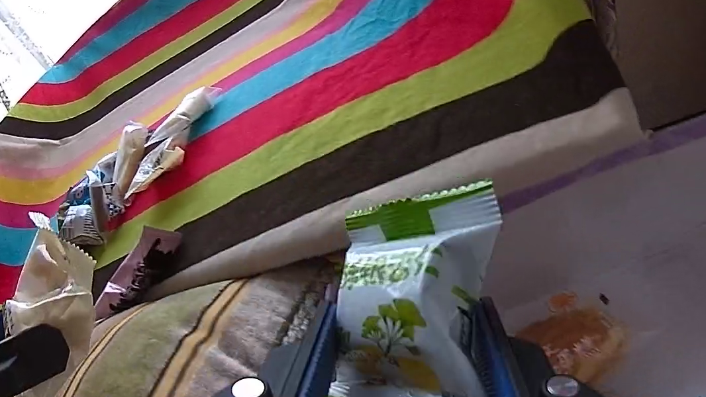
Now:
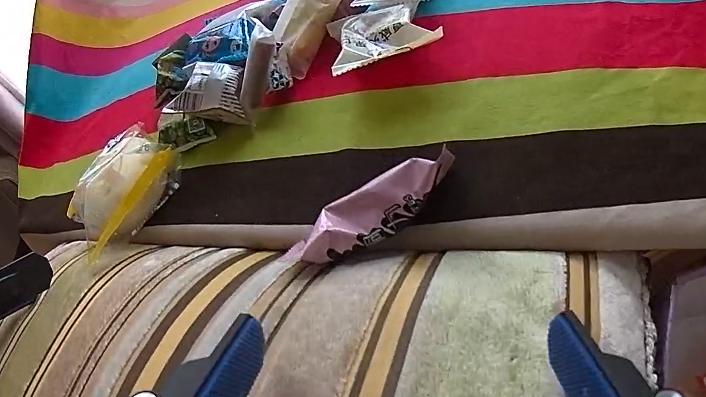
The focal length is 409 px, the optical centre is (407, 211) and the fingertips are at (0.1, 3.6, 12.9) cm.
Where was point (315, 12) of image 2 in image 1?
[129, 156]
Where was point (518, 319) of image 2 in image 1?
[168, 322]
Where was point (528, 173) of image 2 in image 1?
[218, 231]
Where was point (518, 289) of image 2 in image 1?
[180, 305]
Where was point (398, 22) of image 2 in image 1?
[162, 151]
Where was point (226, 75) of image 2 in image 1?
[85, 212]
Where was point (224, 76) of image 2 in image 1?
[84, 213]
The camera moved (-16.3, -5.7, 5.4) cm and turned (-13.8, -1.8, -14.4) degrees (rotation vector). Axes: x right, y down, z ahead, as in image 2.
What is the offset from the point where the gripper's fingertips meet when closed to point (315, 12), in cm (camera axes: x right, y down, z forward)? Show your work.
Match in image 1: (129, 156)
Lens distortion: too large to triangulate
Estimated depth ≈ 24.8 cm
Right of the camera ≈ -6.2 cm
Down from the camera ≈ -13.5 cm
From the fingertips = (right, down, depth) − fingertips = (-6.2, -13.5, 24.8) − (0.1, 3.6, 12.9) = (-6.3, -17.1, 11.9) cm
Between the fingers? no
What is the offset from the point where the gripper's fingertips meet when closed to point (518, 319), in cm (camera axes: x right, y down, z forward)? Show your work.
Match in image 1: (168, 322)
Lens distortion: too large to triangulate
Estimated depth ≈ 13.5 cm
Right of the camera ≈ 3.9 cm
Down from the camera ≈ 3.8 cm
From the fingertips = (right, down, depth) − fingertips = (3.9, 3.8, 13.5) − (0.1, 3.6, 12.9) = (3.8, 0.2, 0.6) cm
Between the fingers? maybe
